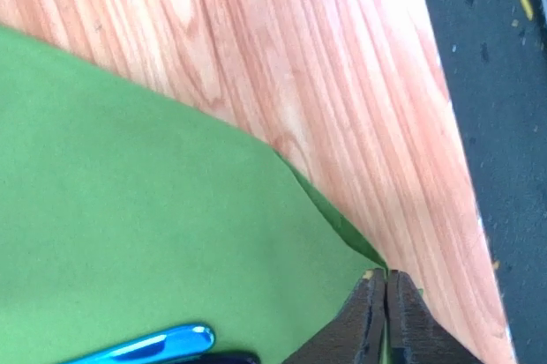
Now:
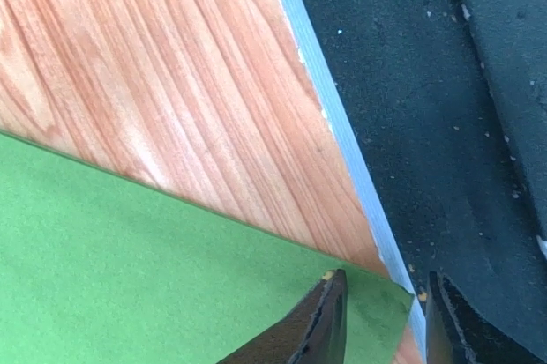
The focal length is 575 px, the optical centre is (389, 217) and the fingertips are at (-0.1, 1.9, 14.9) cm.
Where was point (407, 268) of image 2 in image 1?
[495, 229]
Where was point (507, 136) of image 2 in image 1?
out of view
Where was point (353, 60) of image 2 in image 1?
[461, 71]
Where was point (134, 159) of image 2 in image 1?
[285, 130]
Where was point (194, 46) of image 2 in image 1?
[354, 44]
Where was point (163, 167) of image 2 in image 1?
[310, 138]
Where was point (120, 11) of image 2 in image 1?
[297, 12]
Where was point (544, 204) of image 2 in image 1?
out of view
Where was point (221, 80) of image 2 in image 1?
[372, 72]
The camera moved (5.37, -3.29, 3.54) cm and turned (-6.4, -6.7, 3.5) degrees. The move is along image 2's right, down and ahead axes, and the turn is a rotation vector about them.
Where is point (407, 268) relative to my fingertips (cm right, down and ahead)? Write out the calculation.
Match in image 1: (495, 229)
Lens distortion: small
Without the rotation = (495, 229) rotated by (6.4, 6.7, -3.5) degrees = (566, 155)
Shift in x = 566 − 407 = 159 px
Pixels from centre = 566 − 389 = 177 px
Depth = (focal length × move right − pixels from centre × move ahead) ÷ shift = (575 × 5.37 − 177 × 3.54) ÷ 159 = (3087.75 − 626.58) ÷ 159 = 2461.17 ÷ 159 = 15.5 cm
Right of the camera = (x − centre x) × depth ÷ focal length = (407 − 389) × 15.5 ÷ 575 = 0.5 cm
Down from the camera = (y − centre y) × depth ÷ focal length = (268 − 217) × 15.5 ÷ 575 = 1.4 cm
Offset = (right, down, depth) − fingertips = (0.5, 1.4, 15.5) − (-0.1, 1.9, 14.9) = (0.6, -0.5, 0.6) cm
Between the fingers? maybe
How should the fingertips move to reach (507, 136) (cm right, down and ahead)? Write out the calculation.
Match in image 1: out of view, so can't triangulate
Depth ≈ 13.4 cm
Right of the camera = (x − centre x) × depth ÷ focal length = (507 − 389) × 13.4 ÷ 575 = 2.7 cm
Down from the camera = (y − centre y) × depth ÷ focal length = (136 − 217) × 13.4 ÷ 575 = -1.9 cm
Offset = (right, down, depth) − fingertips = (2.7, -1.9, 13.4) − (-0.1, 1.9, 14.9) = (2.8, -3.8, -1.5) cm
Between the fingers? no
